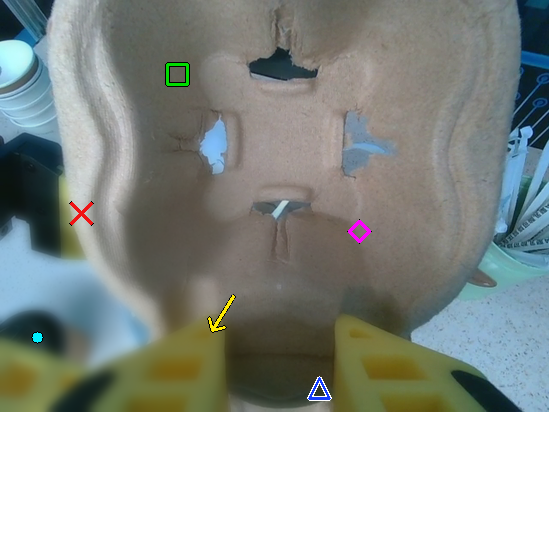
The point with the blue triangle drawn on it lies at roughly 3 inches from the camera.
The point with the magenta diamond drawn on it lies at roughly 4 inches from the camera.
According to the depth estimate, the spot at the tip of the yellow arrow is 3 inches from the camera.
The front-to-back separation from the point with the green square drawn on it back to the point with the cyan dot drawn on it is 10 inches.
